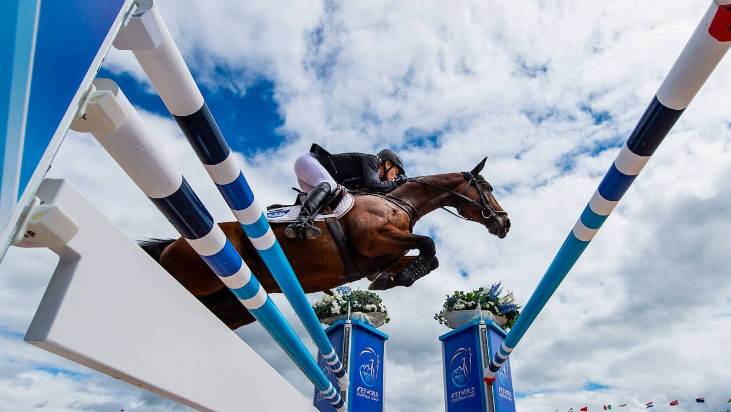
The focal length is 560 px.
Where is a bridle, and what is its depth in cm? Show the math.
Location: (463, 198)
Opposite edges: (411, 177), (506, 212)
Apparent size = √((506 - 411)² + (212 - 177)²) = 101 px
True size ≈ 75.2 cm
Depth = focal length × true size / apparent size = 560 × 75.2 / 101 = 417.0 cm
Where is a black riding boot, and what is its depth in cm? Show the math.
Location: (308, 213)
Opposite edges: (297, 238), (326, 182)
Apparent size = √((326 - 297)² + (238 - 182)²) = 63 px
True size ≈ 38.8 cm
Depth = focal length × true size / apparent size = 560 × 38.8 / 63 = 344.9 cm
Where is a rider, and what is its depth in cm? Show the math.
Location: (337, 174)
Opposite edges: (284, 229), (397, 155)
Apparent size = √((397 - 284)² + (229 - 155)²) = 135 px
True size ≈ 96.3 cm
Depth = focal length × true size / apparent size = 560 × 96.3 / 135 = 399.5 cm
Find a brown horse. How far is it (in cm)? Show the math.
Location: (363, 237)
Opposite edges: (182, 284), (498, 205)
Apparent size = √((498 - 182)² + (284 - 205)²) = 326 px
True size ≈ 206.9 cm
Depth = focal length × true size / apparent size = 560 × 206.9 / 326 = 355.4 cm
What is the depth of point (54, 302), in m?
1.46
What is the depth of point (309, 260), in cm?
347.4
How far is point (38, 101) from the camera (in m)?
1.28
